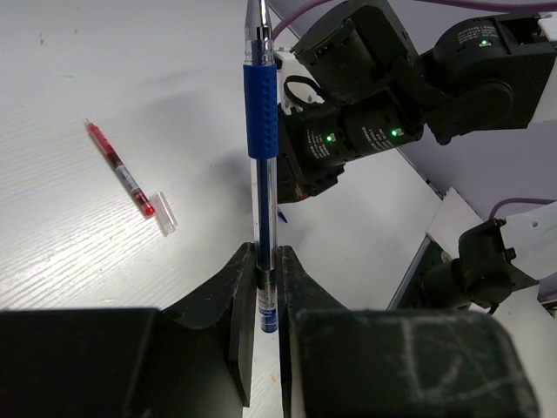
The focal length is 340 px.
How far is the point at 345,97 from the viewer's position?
10.53 inches

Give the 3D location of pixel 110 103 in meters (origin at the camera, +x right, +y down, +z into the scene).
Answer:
(-0.191, -0.124, 0.379)

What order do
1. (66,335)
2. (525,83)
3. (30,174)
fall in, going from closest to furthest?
(66,335) < (525,83) < (30,174)

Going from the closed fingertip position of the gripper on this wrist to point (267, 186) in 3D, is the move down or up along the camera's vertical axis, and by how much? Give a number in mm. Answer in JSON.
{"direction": "up", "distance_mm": 26}

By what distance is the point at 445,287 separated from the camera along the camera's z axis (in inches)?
18.23

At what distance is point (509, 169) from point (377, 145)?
498 millimetres

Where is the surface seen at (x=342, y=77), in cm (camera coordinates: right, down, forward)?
(4.6, -10.2, 25.3)

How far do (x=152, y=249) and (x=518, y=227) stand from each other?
401mm

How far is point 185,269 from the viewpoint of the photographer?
0.334 meters

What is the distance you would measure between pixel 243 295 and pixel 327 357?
0.062m

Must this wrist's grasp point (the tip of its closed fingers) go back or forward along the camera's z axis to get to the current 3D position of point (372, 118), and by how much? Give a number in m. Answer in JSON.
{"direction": "forward", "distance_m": 0.126}

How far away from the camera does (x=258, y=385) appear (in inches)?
12.62

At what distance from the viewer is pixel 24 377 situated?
0.098ft

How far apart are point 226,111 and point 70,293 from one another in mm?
301

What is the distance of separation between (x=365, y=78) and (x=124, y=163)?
0.252 metres

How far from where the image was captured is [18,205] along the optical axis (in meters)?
0.284

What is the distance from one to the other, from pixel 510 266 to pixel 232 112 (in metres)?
0.395

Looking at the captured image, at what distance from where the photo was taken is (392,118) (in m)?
0.267

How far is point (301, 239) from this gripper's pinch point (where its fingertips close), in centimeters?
28.5

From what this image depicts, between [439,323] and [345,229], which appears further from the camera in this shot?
[345,229]

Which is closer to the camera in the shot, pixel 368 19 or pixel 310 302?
pixel 310 302

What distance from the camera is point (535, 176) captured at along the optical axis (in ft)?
2.048

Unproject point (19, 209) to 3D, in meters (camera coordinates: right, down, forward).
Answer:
(-0.219, -0.004, 0.282)

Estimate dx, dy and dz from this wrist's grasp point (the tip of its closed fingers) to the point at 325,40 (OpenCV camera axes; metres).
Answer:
(0.037, -0.137, 0.086)

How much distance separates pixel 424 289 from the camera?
1.610 ft

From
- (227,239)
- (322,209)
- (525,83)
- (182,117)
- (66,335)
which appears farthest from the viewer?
(322,209)

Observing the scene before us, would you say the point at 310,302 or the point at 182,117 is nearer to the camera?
the point at 310,302
